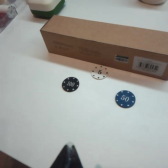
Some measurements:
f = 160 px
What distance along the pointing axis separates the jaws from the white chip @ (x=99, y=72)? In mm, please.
256 millimetres.
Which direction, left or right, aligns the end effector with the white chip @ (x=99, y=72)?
right
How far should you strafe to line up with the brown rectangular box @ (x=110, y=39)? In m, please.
0.056 metres to the right to line up with the brown rectangular box @ (x=110, y=39).
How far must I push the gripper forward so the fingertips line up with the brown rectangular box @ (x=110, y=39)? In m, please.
Around 0.259 metres to go.
